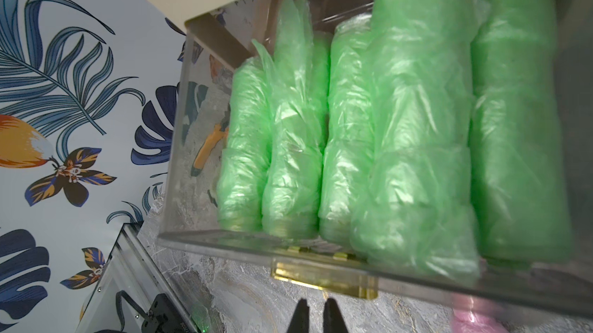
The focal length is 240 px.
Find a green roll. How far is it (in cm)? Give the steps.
Location: (519, 184)
Endpoints: (472, 119), (556, 113)
Apparent span = √((556 - 472)² + (119 - 113)²) = 84 px
Physical span ≈ 3.0 cm
Depth = focal length · physical span / apparent span = 240 · 3.0 / 84 = 8.6 cm
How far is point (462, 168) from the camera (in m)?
0.079
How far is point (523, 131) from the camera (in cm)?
8.3
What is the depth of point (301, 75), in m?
0.126
